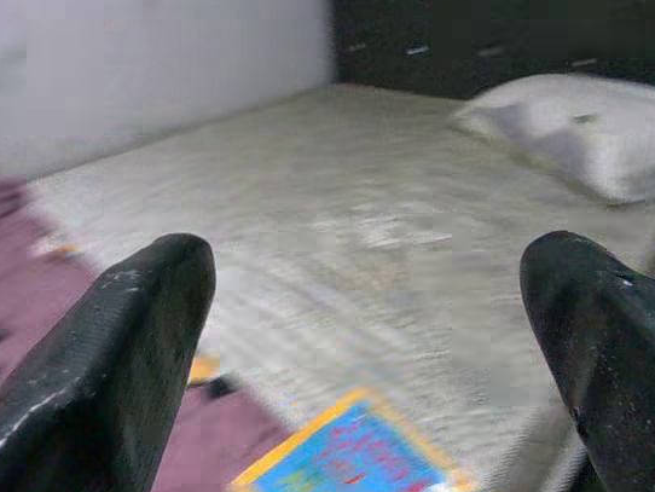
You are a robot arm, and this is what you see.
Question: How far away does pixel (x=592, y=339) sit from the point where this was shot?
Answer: Close to 7.7 cm.

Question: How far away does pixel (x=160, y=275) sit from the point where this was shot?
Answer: Close to 7.8 cm.

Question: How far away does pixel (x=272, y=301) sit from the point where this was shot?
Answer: Close to 81.7 cm.

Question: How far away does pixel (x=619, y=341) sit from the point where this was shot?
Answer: Close to 7.0 cm.

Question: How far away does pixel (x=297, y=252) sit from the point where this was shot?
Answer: Close to 93.0 cm.

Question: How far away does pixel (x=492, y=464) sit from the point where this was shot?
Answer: Close to 52.5 cm.

